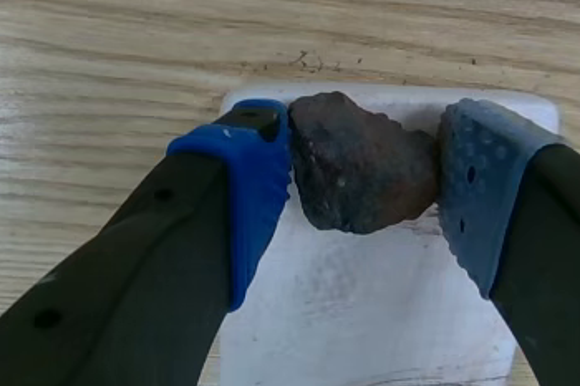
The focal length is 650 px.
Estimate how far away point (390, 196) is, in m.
0.128
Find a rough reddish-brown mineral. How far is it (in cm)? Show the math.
Pixel: (368, 173)
Opposite edges: (294, 163), (438, 163)
Span in pixels = 438 - 294 = 144 px
Actual span ≈ 2.9 cm
Distance = focal length × actual span / span in pixels = 650 × 2.9 / 144 = 13.1 cm
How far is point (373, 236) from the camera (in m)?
0.128
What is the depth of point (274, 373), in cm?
13.8
